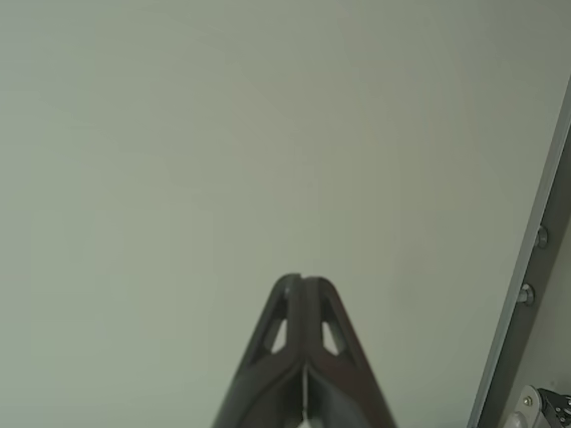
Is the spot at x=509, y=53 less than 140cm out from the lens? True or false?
True
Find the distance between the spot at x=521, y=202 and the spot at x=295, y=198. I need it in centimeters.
32cm
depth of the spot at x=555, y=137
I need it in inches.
26in
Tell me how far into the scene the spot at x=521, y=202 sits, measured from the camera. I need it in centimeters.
70cm
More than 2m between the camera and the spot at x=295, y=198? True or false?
False
